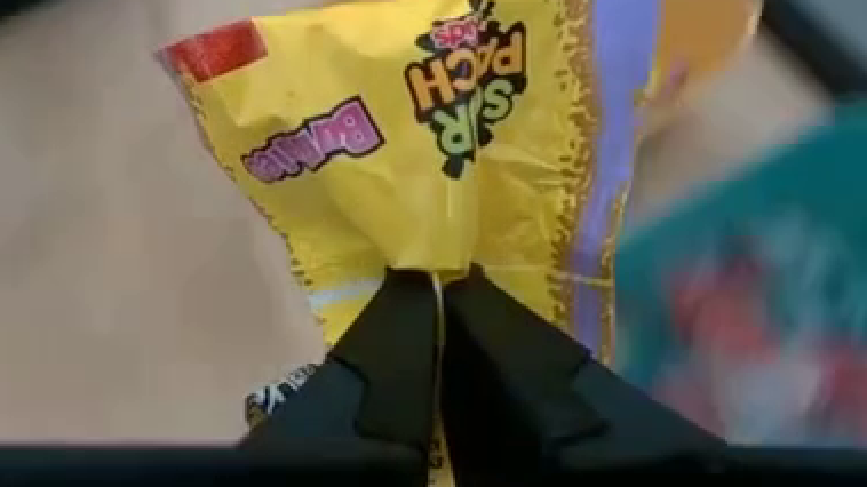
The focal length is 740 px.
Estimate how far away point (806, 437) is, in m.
0.29
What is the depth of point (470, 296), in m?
0.09
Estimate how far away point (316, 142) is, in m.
0.10
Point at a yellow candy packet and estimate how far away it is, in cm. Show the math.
Location: (417, 120)
Edges: (202, 134), (631, 159)
Span in pixels = √((631 − 202)² + (159 − 134)²) = 430 px
Physical span ≈ 6.3 cm
Distance from the camera = focal length × physical span / span in pixels = 740 × 6.3 / 430 = 10.8 cm
